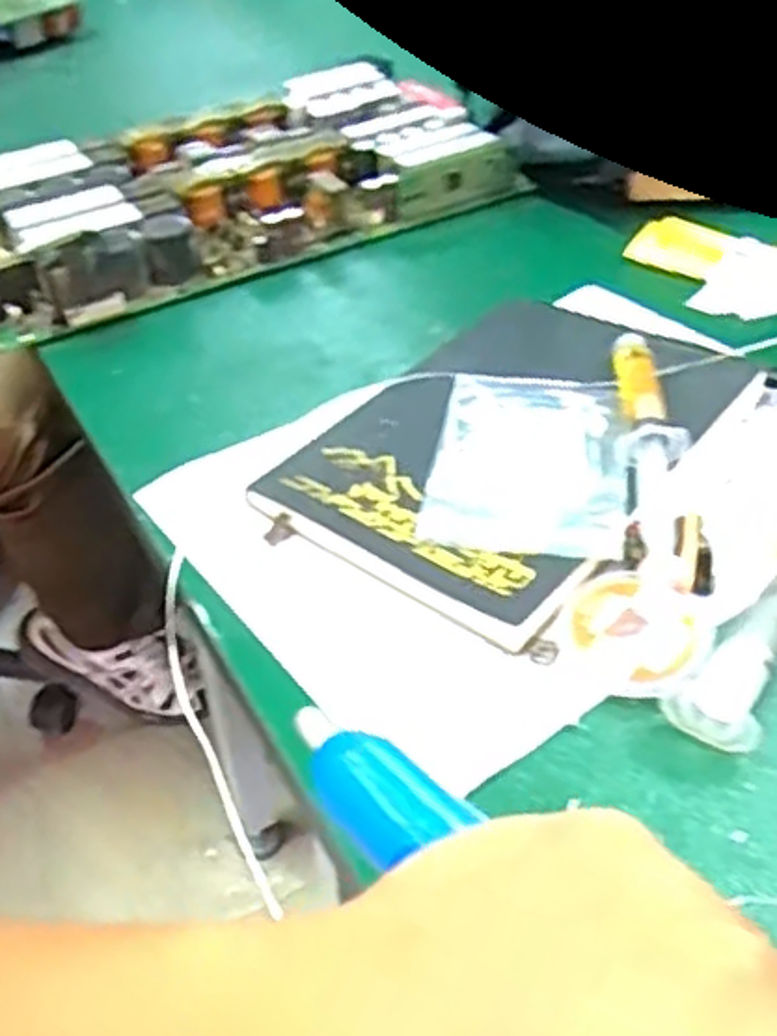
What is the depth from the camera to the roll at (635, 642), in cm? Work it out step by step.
Opposite edges: (558, 634), (714, 634)
Real span across the line of sight ≈ 5.6 cm
Apparent span = 714 − 558 = 156 px
Focal length ≈ 1060 px
Distance = focal length × real span ÷ apparent span = 1060 × 5.6 ÷ 156 = 38.1 cm
